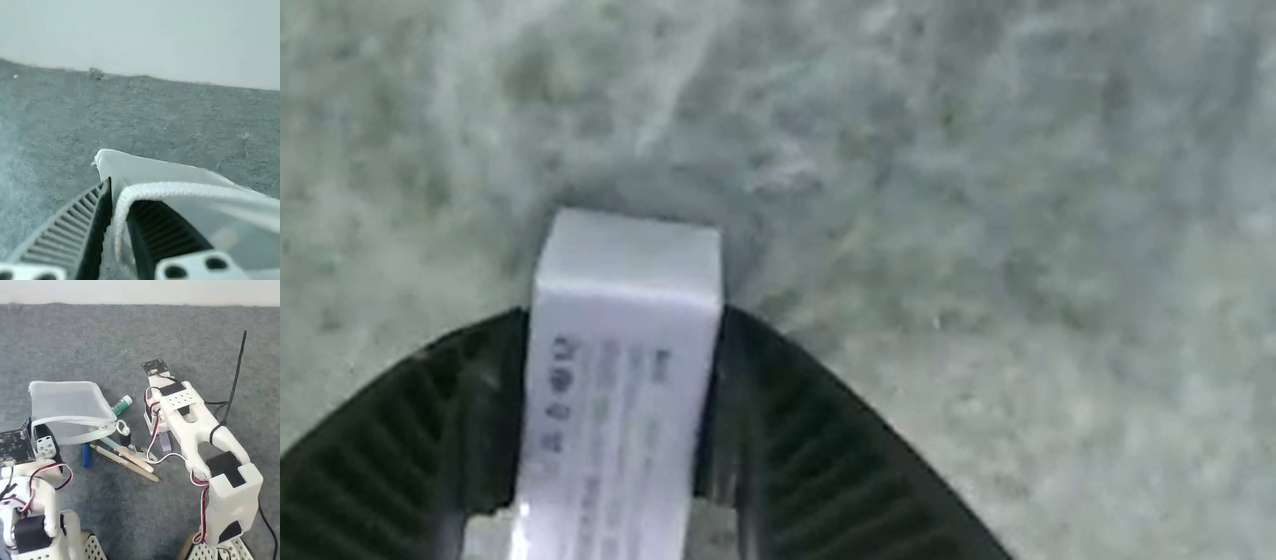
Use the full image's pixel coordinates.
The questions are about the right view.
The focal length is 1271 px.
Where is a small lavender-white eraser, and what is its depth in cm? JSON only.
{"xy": [612, 448], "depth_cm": 11.6}
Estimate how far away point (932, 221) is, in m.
0.12
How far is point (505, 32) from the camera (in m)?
0.12
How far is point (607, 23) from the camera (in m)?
0.12
